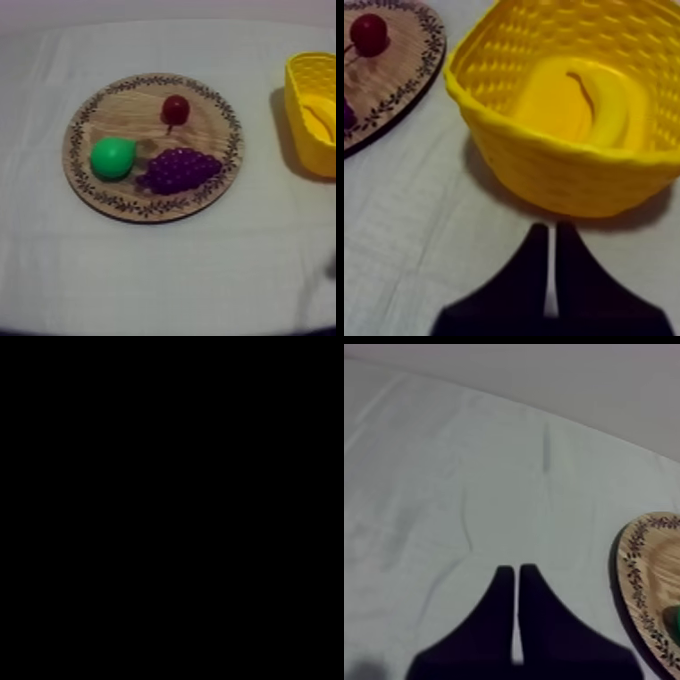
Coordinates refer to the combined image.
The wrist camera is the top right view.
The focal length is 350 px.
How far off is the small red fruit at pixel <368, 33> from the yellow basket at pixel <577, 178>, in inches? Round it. 12 inches
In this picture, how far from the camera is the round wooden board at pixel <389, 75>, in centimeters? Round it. 36 centimeters
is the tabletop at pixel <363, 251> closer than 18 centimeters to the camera No
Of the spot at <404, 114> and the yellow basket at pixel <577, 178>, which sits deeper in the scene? The spot at <404, 114>
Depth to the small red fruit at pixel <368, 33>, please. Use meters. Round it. 0.36 meters
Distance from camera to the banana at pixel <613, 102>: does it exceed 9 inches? Yes
